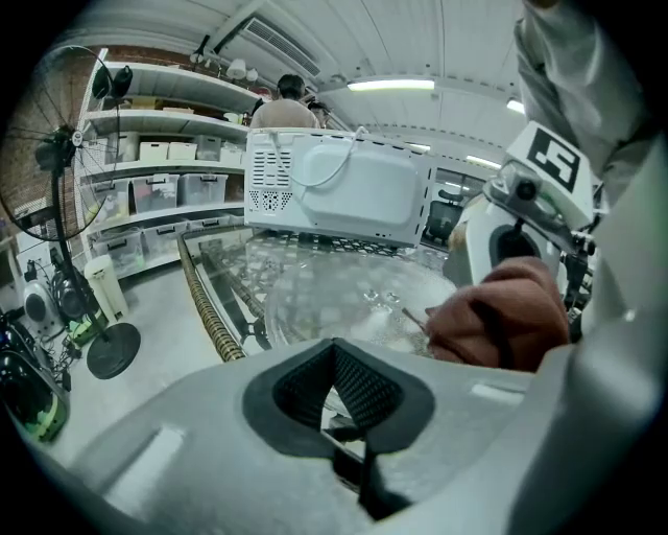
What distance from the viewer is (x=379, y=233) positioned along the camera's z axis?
366 mm

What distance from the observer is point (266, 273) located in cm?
23.7

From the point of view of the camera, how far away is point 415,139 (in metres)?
3.125

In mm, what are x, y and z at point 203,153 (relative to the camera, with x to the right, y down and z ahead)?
(-1187, -1017, 1009)

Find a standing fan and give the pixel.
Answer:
(64, 158)

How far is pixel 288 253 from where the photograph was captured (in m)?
0.321

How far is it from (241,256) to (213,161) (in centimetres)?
159.9

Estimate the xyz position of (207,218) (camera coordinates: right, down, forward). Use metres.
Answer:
(-1.265, -0.457, 1.305)

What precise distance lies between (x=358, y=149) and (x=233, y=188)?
2212 mm

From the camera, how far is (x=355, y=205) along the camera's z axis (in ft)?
1.048

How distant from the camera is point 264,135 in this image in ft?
0.934

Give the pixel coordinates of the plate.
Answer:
(344, 299)

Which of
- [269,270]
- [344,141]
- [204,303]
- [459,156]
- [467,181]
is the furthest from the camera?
[467,181]

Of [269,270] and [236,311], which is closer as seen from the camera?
[236,311]

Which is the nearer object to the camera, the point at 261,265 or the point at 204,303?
the point at 204,303

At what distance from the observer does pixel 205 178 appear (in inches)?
42.91

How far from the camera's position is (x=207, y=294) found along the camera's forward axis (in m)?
0.165

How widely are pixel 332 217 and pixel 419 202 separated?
203 millimetres

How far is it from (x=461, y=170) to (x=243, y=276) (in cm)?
622.3
